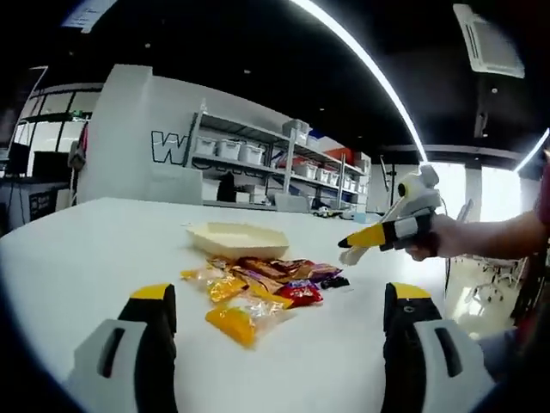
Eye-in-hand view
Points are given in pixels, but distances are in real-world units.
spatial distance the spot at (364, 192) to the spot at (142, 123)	5.3 m
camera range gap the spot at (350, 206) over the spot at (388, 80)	2.8 m
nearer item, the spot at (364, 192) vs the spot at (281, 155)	the spot at (281, 155)
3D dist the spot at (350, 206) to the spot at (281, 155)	2.3 m
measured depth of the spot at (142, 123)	1.9 m
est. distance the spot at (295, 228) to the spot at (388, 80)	2.4 m
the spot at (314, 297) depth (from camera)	0.2 m
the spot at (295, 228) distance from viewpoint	0.8 m
